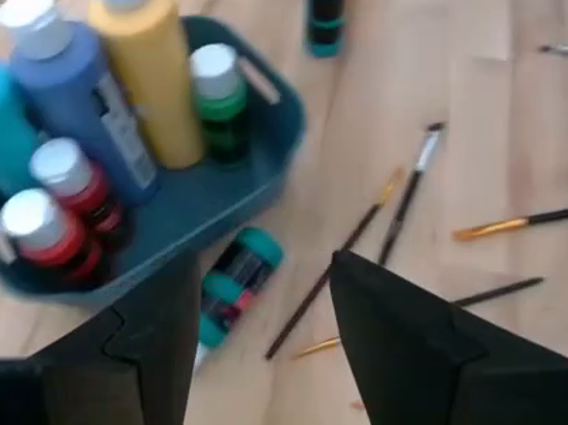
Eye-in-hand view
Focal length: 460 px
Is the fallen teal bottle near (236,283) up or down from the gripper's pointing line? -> down
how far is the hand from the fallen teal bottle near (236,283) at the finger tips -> approx 6.7in
